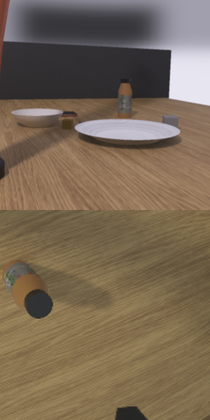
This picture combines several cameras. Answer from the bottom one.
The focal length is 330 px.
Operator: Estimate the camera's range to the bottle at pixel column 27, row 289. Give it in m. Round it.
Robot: Roughly 0.35 m.
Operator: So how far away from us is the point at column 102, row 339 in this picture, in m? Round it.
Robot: Roughly 0.56 m.
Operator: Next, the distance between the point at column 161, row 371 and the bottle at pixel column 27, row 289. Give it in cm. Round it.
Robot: Roughly 39 cm.
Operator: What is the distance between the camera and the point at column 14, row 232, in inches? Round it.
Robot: Roughly 17 in.
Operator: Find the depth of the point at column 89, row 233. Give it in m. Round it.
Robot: Roughly 0.47 m.
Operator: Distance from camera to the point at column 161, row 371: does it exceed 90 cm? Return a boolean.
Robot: False
